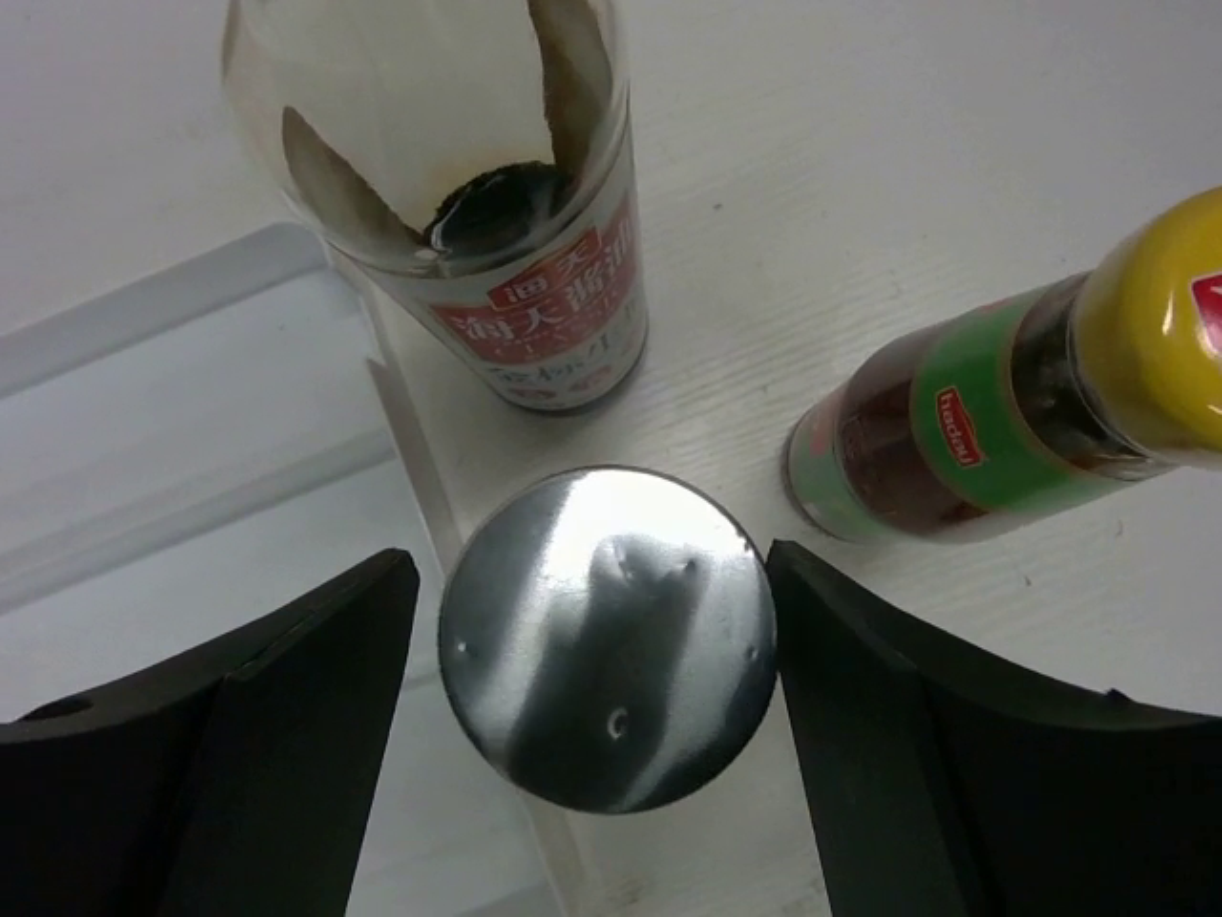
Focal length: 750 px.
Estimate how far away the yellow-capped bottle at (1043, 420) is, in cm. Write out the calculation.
True size ≈ 3.7 cm
Edge pixels: (989, 306), (1082, 501)
Apparent size = √((1082 − 989)² + (501 − 306)²) = 216 px
Depth = focal length × true size / apparent size = 750 × 3.7 / 216 = 12.8 cm
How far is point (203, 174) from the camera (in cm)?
29.9
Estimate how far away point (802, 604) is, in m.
0.122
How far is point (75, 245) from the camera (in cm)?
29.9
